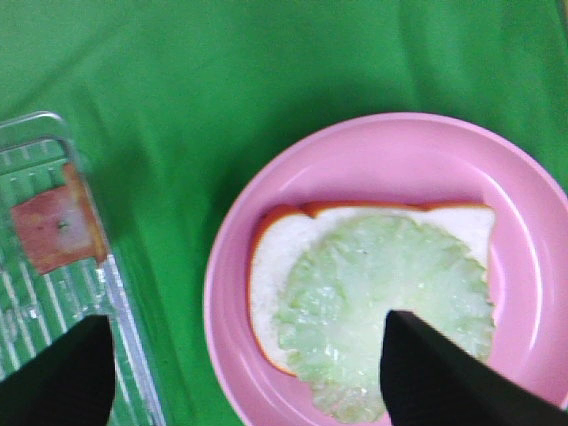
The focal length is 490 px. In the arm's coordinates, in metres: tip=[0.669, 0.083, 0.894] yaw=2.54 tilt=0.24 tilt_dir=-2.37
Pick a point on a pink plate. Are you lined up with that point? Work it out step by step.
Pink plate: at (389, 157)
Where the gripper would land: (227, 247)
Error right in the image: about 0.088 m
Error up in the image: about 0.048 m
Image right, in the arm's axes = (cos(yaw), sin(yaw)) = (cos(2.54), sin(2.54)) = (-0.824, 0.566)
Image up, in the arm's axes = (-sin(yaw), cos(yaw)) = (-0.566, -0.824)
Move = error right * image right + error up * image up = 0.088 * (-0.824, 0.566) + 0.048 * (-0.566, -0.824) = (-0.100, 0.010) m
Target = tip + move = (0.669, 0.083) + (-0.100, 0.010) = (0.569, 0.093) m
Length of the move = sqrt((-0.100)^2 + 0.010^2) = 0.100 m
Lined up (within 0.02 m)? 0.100 >= 0.02, so no
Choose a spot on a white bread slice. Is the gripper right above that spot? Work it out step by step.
White bread slice: at (289, 230)
Where the gripper would land: (227, 247)
Error right in the image: about 0.033 m
Error up in the image: about 0.009 m
Image right, in the arm's axes = (cos(yaw), sin(yaw)) = (cos(2.54), sin(2.54)) = (-0.824, 0.566)
Image up, in the arm's axes = (-sin(yaw), cos(yaw)) = (-0.566, -0.824)
Move = error right * image right + error up * image up = 0.033 * (-0.824, 0.566) + 0.009 * (-0.566, -0.824) = (-0.032, 0.011) m
Target = tip + move = (0.669, 0.083) + (-0.032, 0.011) = (0.637, 0.094) m
Length of the move = sqrt((-0.032)^2 + 0.011^2) = 0.034 m
Lined up (within 0.02 m)? 0.034 >= 0.02, so no
